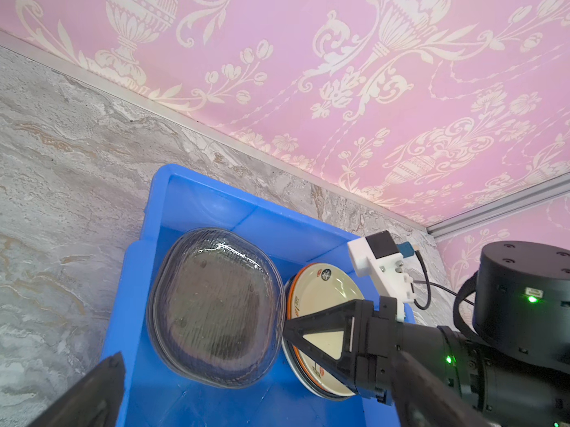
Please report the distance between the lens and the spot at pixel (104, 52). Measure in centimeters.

Looks like 33.3 cm.

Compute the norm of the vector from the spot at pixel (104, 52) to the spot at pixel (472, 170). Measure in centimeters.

roughly 71.8 cm

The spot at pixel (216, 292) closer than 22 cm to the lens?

No

